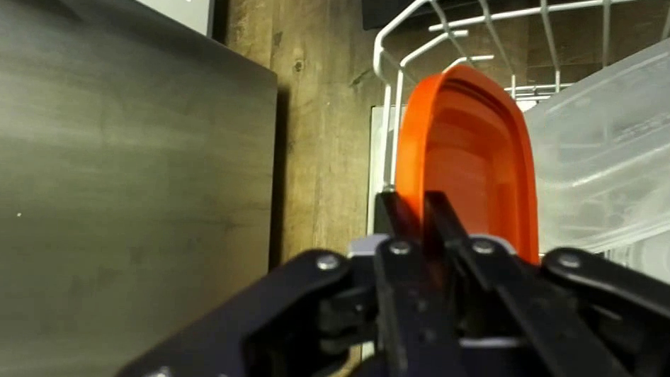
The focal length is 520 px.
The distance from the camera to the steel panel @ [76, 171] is 71.2 cm.
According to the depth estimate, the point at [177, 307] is 89.9 cm from the camera.
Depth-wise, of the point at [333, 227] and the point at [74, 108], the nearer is the point at [74, 108].
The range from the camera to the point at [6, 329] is 62.7 cm.
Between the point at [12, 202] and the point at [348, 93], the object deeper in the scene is the point at [348, 93].
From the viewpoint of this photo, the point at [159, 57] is 85.8 cm away.
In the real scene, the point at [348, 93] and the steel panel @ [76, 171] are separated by 67.3 cm, point to point.
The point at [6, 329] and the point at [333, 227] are 72.3 cm apart.
